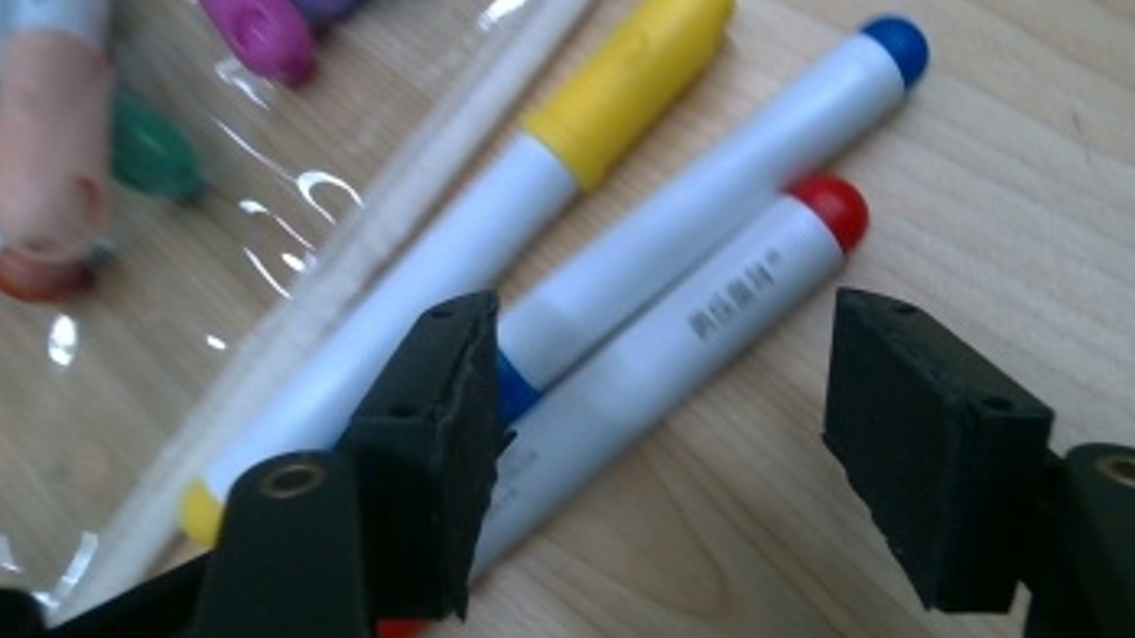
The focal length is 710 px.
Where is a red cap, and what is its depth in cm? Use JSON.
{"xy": [821, 190], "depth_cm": 11.6}
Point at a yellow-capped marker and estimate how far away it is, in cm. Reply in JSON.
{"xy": [587, 122], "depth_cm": 12.5}
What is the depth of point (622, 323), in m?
0.12
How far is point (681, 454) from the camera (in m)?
0.12
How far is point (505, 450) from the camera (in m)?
0.11
